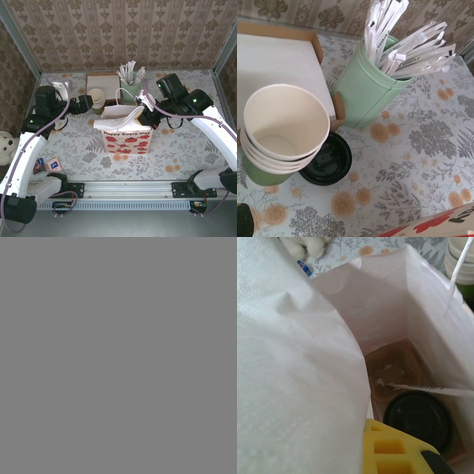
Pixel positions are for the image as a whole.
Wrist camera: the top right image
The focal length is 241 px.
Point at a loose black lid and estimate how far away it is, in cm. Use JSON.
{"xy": [326, 159], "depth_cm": 40.0}
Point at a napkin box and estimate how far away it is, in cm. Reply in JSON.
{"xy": [257, 57], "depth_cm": 41.3}
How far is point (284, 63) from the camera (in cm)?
43.4
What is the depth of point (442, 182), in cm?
52.2
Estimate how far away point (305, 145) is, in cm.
32.0
